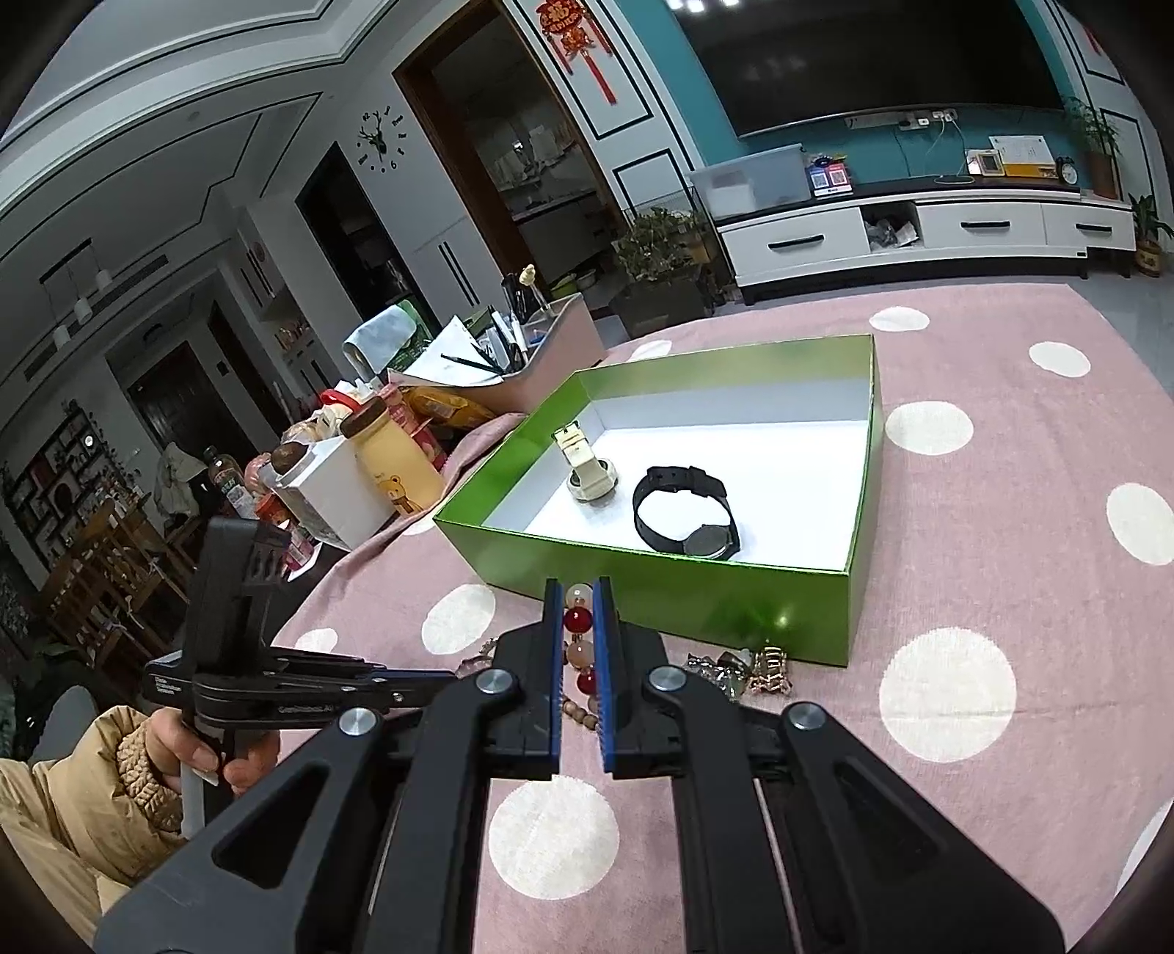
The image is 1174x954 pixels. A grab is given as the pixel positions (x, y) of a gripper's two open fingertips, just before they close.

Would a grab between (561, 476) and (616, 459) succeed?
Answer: Yes

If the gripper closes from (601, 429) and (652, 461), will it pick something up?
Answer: No

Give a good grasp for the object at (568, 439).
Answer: [[561, 483], [610, 451]]

